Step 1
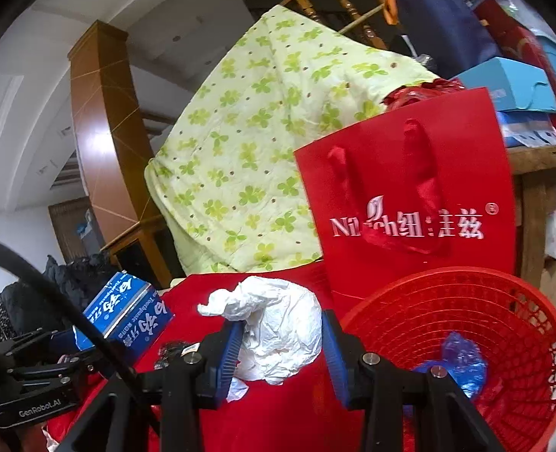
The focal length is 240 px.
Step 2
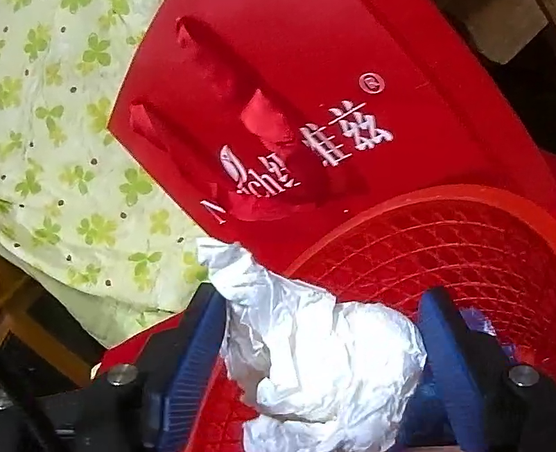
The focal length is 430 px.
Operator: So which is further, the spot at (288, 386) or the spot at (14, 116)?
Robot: the spot at (14, 116)
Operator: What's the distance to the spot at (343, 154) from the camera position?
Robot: 285 mm
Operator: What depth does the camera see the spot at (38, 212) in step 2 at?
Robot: 1192 mm
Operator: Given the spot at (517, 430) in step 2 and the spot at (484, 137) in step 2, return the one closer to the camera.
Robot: the spot at (517, 430) in step 2
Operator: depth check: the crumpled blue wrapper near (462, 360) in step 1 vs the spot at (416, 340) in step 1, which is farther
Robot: the spot at (416, 340) in step 1
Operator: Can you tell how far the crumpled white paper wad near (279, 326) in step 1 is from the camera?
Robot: 102 mm
